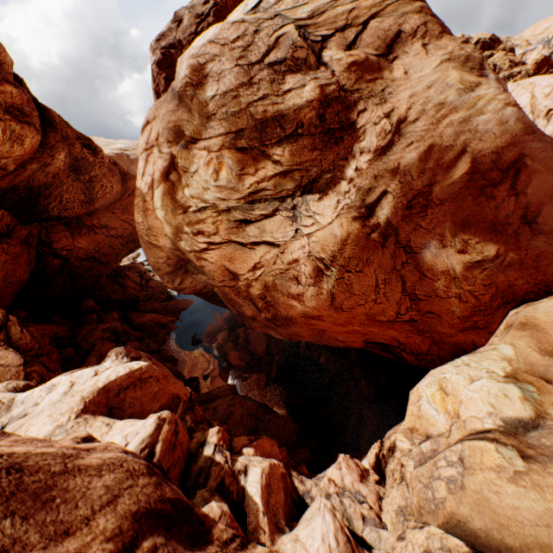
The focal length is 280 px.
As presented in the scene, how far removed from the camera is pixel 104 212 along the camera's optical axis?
109 ft

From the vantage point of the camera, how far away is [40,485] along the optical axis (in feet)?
11.6

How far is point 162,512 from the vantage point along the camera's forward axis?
13.7 feet

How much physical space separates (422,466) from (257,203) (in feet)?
45.6

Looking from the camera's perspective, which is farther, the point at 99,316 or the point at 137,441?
the point at 99,316

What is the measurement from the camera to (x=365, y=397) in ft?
91.9

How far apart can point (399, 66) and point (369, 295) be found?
12.5 m

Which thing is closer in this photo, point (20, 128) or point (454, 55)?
point (454, 55)

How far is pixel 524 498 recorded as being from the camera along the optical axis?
6215mm

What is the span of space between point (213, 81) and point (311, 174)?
8064 mm

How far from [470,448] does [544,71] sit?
62.0 meters

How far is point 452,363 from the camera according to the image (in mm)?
10875

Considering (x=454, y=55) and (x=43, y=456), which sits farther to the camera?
(x=454, y=55)

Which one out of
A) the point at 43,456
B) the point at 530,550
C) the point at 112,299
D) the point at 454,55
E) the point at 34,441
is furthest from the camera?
the point at 112,299

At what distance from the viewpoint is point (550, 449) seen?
256 inches

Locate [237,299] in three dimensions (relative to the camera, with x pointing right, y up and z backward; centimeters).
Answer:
(-251, -146, -1766)

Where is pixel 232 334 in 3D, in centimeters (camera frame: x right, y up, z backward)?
(-639, -837, -3969)

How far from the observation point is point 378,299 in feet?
46.0

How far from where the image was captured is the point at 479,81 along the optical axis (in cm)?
1286

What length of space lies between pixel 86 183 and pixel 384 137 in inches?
1130

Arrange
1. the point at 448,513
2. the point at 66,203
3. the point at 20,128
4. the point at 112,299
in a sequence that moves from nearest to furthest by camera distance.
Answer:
the point at 448,513 < the point at 20,128 < the point at 66,203 < the point at 112,299

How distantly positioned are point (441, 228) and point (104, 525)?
1517 centimetres

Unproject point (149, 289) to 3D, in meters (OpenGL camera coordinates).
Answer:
(-22.31, -2.34, -48.41)
